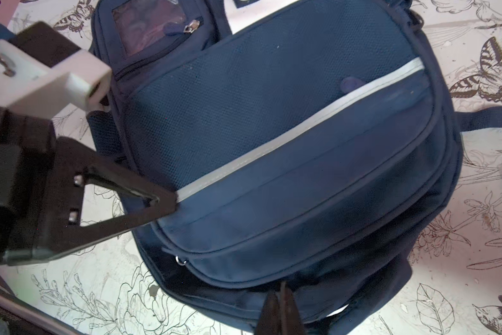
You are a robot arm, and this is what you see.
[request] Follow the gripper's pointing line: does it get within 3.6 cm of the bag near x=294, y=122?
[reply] Nope.
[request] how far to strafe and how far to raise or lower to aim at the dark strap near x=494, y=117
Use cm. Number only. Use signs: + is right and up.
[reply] [+24.1, +3.8]
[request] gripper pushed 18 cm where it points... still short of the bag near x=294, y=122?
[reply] Nope.
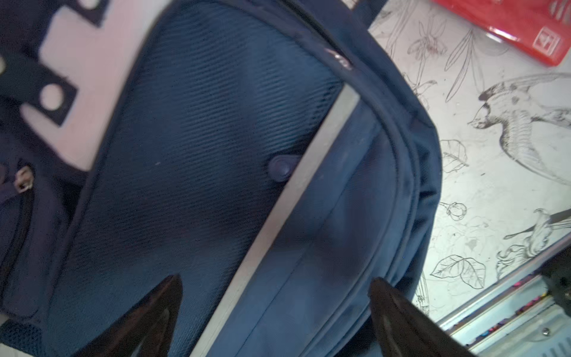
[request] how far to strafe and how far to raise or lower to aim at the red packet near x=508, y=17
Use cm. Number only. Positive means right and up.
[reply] [+23.1, +12.7]
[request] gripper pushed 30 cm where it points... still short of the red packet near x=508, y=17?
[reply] Nope.
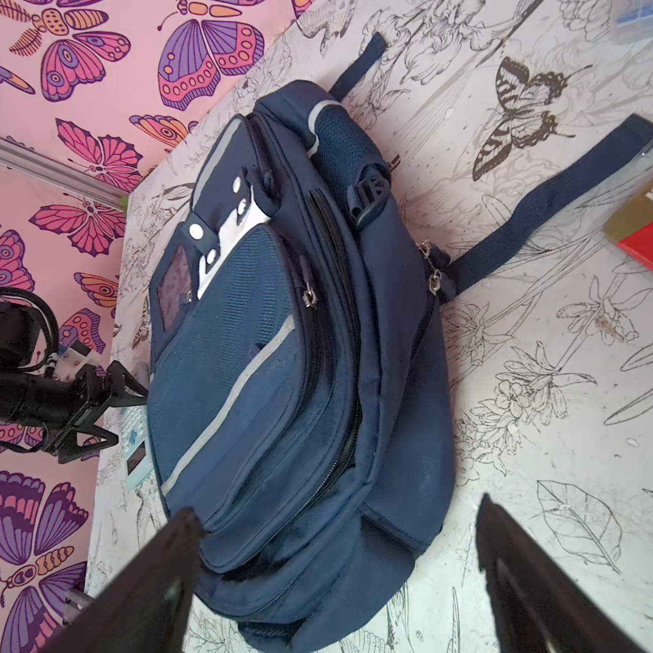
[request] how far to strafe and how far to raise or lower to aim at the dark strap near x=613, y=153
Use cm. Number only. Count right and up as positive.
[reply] [+17.2, +7.1]
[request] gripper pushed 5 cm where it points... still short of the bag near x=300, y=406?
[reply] Yep.
